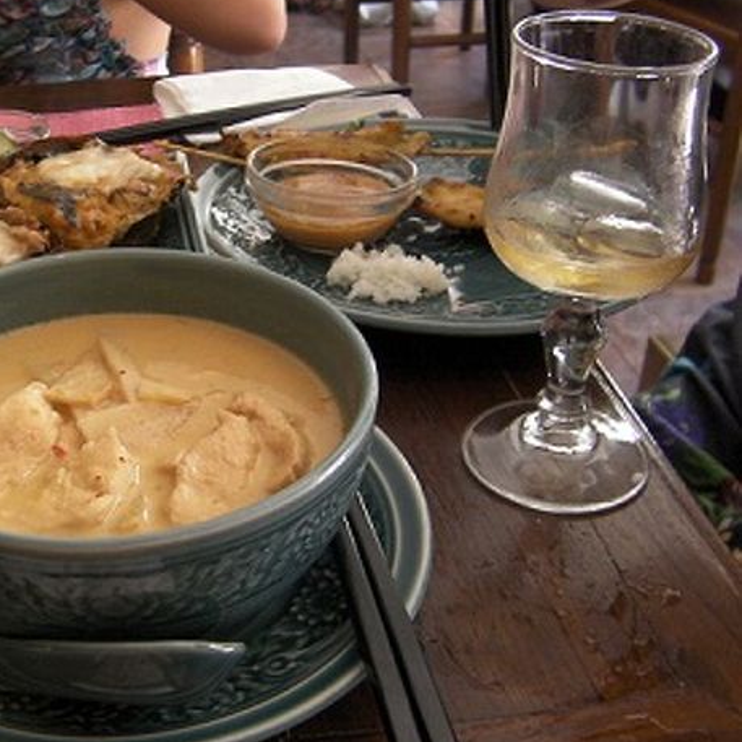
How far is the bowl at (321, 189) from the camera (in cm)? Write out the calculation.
Opposite edges: (245, 181), (415, 195)
True span: about 8.4 cm
Apparent span = sqrt((415 - 245)^2 + (195 - 181)^2) = 171 px
Focal length: about 1160 px
Depth = focal length * true span / apparent span = 1160 * 8.4 / 171 = 57.0 cm
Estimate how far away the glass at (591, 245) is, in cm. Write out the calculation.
Opposite edges: (616, 10), (556, 515)
True span: about 17.3 cm
Apparent span = sqrt((616 - 556)^2 + (515 - 10)^2) = 509 px
Depth = focal length * true span / apparent span = 1160 * 17.3 / 509 = 39.4 cm
